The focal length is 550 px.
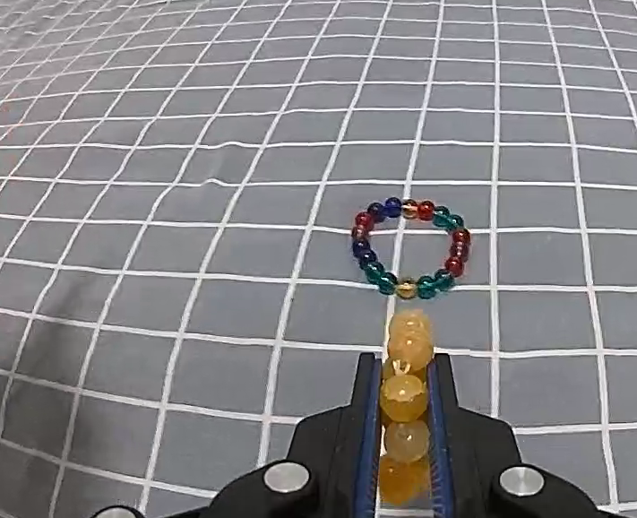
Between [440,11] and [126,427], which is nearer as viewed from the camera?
[126,427]

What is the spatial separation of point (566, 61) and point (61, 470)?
0.44 m

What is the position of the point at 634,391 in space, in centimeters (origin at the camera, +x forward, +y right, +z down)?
(21.1, 13.8, 6.1)

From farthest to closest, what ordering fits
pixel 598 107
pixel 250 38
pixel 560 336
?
pixel 250 38
pixel 598 107
pixel 560 336

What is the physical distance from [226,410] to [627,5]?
50.9 centimetres

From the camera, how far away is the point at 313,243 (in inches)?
11.51

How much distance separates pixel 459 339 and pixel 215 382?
11.3 cm

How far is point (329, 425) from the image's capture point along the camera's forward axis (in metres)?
0.09

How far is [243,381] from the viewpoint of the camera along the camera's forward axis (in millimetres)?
246

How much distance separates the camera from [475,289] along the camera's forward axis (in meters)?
0.26

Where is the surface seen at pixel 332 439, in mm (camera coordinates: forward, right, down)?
(87, 2, 29)

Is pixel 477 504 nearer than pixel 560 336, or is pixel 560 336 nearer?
pixel 477 504

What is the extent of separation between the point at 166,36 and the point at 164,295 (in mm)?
315

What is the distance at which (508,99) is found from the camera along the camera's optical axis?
356 mm

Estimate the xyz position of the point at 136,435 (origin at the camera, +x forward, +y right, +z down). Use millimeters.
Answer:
(237, -86, 80)

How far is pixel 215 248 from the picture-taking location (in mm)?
299

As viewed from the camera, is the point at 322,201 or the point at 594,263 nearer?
the point at 594,263

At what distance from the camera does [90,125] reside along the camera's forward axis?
0.40 meters

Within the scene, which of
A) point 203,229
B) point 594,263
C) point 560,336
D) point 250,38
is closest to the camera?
point 560,336

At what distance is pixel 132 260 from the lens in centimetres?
30.2

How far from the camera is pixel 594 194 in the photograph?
0.29 m

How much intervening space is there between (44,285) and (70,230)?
0.04 meters

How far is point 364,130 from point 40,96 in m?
0.31
